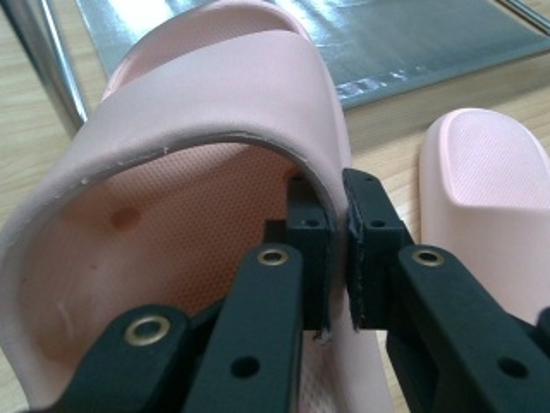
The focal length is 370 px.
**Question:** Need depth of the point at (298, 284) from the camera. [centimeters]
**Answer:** 6.7

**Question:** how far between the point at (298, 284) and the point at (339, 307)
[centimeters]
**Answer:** 2.9

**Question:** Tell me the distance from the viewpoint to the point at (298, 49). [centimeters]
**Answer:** 13.9

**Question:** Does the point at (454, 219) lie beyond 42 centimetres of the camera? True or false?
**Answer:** False.

